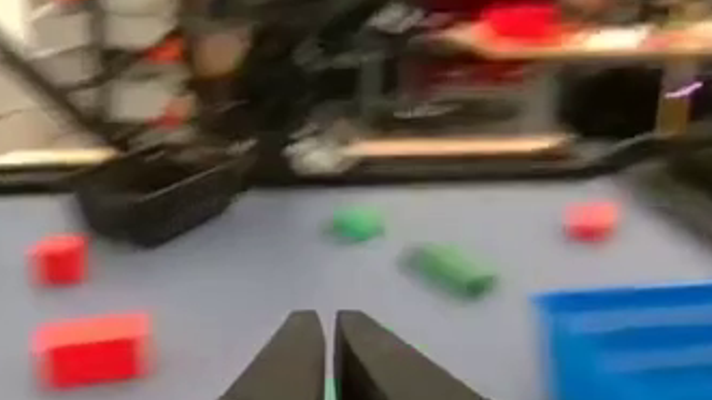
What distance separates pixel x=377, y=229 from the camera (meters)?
0.630
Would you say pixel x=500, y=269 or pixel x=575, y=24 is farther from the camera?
pixel x=575, y=24
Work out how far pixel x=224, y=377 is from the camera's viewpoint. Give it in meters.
0.400
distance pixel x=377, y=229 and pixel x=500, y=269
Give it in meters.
0.119
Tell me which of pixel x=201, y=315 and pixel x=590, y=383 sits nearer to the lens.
pixel x=590, y=383
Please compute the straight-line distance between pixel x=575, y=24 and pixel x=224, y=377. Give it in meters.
2.593
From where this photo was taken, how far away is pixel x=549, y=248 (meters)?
0.600
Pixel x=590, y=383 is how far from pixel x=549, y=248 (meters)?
0.271
